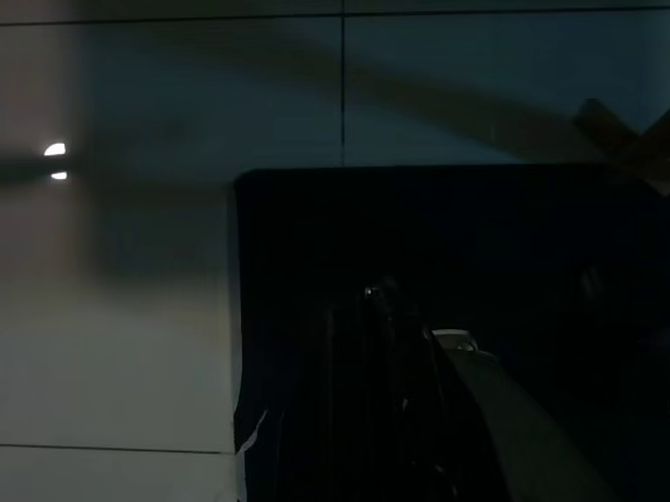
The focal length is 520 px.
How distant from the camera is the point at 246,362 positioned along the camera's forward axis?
681 millimetres

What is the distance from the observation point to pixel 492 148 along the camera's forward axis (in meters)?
0.66

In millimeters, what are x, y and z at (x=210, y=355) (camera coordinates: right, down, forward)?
(-164, 138, 681)

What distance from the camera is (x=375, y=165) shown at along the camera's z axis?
0.67m

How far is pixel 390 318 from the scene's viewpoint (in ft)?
0.28

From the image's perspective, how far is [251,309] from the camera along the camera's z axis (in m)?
0.68

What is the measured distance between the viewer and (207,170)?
0.68 metres

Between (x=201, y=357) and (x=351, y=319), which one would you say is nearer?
(x=351, y=319)

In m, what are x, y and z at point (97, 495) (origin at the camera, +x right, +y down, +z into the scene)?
(-0.322, 0.332, 0.694)

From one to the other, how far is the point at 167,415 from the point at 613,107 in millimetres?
709

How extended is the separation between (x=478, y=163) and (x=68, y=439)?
2.178 ft

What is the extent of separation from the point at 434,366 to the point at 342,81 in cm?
64.1

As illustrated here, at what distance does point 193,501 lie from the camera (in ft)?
2.27

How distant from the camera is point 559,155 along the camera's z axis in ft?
2.16

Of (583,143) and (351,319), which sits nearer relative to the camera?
(351,319)

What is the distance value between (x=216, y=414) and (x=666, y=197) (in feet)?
2.12

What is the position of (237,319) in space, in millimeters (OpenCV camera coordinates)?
(-126, 90, 679)

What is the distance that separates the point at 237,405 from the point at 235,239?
22.2cm

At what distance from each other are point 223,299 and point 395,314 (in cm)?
61.3

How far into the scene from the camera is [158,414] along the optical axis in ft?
2.25

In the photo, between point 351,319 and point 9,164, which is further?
point 9,164
